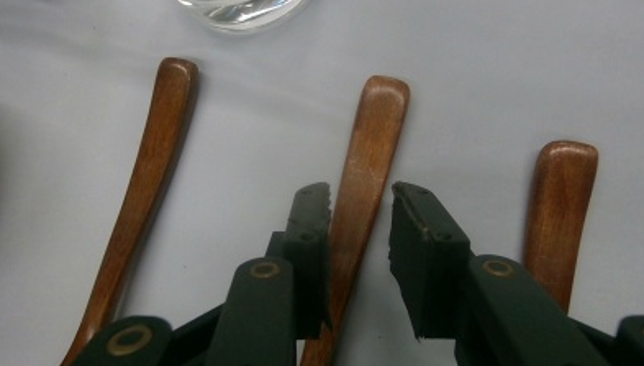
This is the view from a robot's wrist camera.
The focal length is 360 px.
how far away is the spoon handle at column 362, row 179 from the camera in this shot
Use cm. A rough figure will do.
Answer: 12 cm
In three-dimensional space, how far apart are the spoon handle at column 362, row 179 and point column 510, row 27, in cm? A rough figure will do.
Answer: 7 cm
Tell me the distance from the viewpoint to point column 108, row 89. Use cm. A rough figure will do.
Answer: 15 cm
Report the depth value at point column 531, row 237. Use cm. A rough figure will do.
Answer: 11 cm
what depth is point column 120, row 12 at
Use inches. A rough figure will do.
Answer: 6 in
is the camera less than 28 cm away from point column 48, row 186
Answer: Yes
